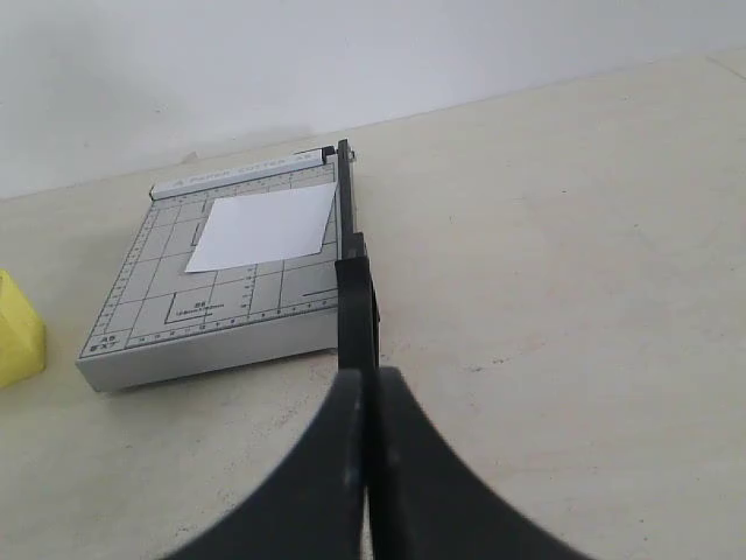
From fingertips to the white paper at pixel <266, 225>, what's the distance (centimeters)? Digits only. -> 34.3
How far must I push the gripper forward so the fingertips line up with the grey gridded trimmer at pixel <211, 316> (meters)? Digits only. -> 0.235
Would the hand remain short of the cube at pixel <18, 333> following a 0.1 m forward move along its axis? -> yes
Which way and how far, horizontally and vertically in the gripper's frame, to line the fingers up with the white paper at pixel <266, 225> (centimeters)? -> 7.8 to the left, 6.3 down
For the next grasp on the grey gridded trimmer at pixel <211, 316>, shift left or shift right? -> left
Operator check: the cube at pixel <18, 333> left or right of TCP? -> left
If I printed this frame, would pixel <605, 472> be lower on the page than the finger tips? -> yes
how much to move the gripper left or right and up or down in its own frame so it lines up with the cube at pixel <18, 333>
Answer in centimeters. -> 24.3 to the left, 12.1 down
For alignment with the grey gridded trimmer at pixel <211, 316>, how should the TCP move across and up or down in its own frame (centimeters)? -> 10.0 to the left, 9.6 down
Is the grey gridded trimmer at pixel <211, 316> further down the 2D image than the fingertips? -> no
